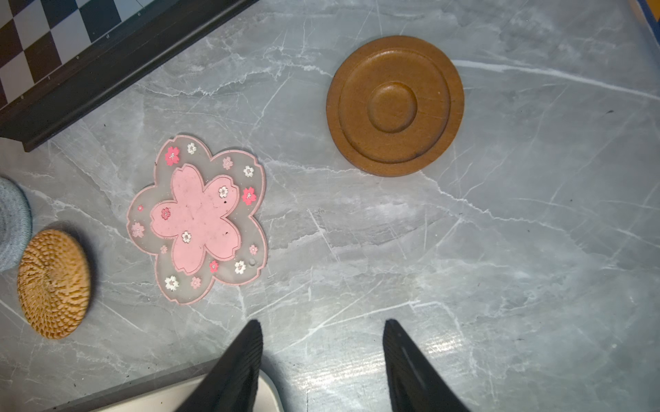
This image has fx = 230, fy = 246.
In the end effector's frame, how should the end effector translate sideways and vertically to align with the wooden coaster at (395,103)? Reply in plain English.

Move the gripper 6.5 cm right and 6.7 cm up.

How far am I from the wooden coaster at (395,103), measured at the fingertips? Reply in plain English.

Looks like 17.5 cm.

